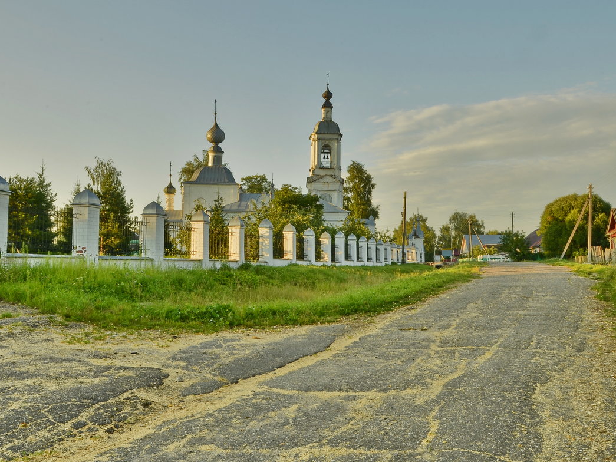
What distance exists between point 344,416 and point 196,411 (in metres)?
1.29

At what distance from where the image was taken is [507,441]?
141 inches

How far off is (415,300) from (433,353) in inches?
244

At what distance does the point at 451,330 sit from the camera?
8.22 metres

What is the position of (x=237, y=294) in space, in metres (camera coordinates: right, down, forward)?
(-1.83, 1.66, 13.80)

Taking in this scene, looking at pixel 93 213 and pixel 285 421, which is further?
pixel 93 213

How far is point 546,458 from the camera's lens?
132 inches

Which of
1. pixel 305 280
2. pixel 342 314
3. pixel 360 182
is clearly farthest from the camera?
pixel 360 182

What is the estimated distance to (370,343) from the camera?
24.1ft

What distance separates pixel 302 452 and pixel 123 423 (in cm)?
165

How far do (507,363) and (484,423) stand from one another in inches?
81.8

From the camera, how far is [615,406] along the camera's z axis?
173 inches

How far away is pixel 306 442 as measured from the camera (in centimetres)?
367

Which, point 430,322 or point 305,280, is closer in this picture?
point 430,322

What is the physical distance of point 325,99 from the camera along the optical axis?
60.2m

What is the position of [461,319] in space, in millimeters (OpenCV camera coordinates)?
(2652, 1537, 9301)

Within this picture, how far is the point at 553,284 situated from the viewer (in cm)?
1527

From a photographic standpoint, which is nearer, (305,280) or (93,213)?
(93,213)

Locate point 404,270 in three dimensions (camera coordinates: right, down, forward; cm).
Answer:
(595, 243, 3322)

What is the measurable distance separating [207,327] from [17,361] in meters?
3.25

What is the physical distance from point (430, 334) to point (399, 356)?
174cm

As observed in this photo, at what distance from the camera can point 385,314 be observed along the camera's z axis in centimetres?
1061

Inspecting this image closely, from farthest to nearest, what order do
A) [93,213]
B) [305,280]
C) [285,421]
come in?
1. [305,280]
2. [93,213]
3. [285,421]
